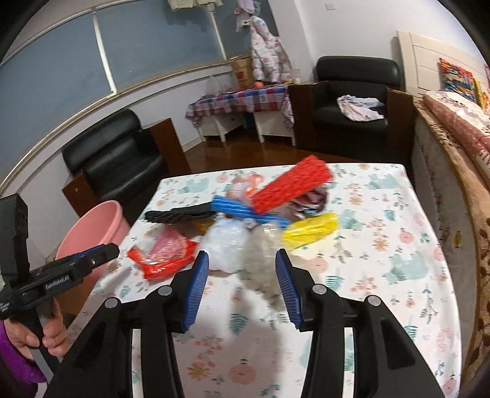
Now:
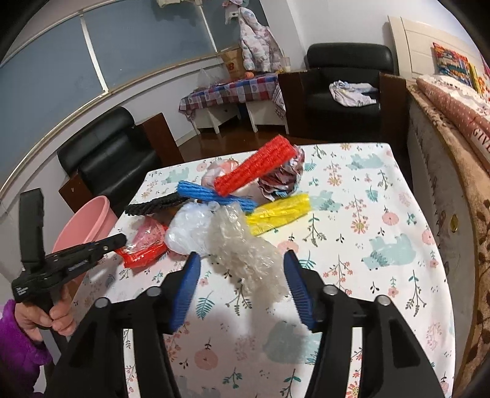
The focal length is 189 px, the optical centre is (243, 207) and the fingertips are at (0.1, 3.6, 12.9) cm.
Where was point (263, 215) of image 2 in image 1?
[296, 233]
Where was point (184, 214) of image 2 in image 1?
[218, 230]
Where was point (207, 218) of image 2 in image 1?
[242, 234]
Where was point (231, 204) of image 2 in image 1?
[270, 223]
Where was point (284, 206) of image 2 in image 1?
[315, 225]
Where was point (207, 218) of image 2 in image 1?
[242, 235]
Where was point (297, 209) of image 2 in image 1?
[326, 228]
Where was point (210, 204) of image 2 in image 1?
[245, 220]
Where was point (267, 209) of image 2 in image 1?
[299, 227]
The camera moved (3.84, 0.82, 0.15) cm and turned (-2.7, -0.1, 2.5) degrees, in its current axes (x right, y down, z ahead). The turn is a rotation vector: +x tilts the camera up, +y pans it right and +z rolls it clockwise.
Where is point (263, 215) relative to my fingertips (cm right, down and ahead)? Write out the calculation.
In image 1: (296, 233)
Lens distortion: small
Without the rotation = (296, 233) rotated by (2.7, 0.1, -2.5) degrees = (297, 222)
Shift in x = 297 - 263 = 34 px
Pixels from centre = 297 - 243 = 54 px
Depth = (focal length * move right - pixels from centre * move ahead) / shift = (189 * 3.84 - 54 * 0.15) / 34 = (725.76 - 8.1) / 34 = 717.66 / 34 = 21.1 cm
Right of the camera = (x - centre x) * depth / focal length = (263 - 243) * 21.1 / 189 = 2.2 cm
Down from the camera = (y - centre y) * depth / focal length = (215 - 207) * 21.1 / 189 = 0.9 cm
From the fingertips = (right, down, depth) - fingertips = (2.2, 0.9, 21.1) - (0.1, 3.6, 12.9) = (2.1, -2.7, 8.2) cm
Between the fingers? no
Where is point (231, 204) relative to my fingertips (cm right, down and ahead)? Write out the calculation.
In image 1: (270, 223)
Lens distortion: small
Without the rotation = (270, 223) rotated by (2.7, 0.1, -2.5) degrees = (271, 213)
Shift in x = 271 - 231 = 40 px
Pixels from centre = 271 - 243 = 28 px
Depth = (focal length * move right - pixels from centre * move ahead) / shift = (189 * 3.84 - 28 * 0.15) / 40 = (725.76 - 4.2) / 40 = 721.56 / 40 = 18.0 cm
Right of the camera = (x - centre x) * depth / focal length = (231 - 243) * 18.0 / 189 = -1.1 cm
Down from the camera = (y - centre y) * depth / focal length = (204 - 207) * 18.0 / 189 = -0.3 cm
From the fingertips = (right, down, depth) - fingertips = (-1.1, -0.3, 18.0) - (0.1, 3.6, 12.9) = (-1.2, -3.9, 5.1) cm
Between the fingers? no
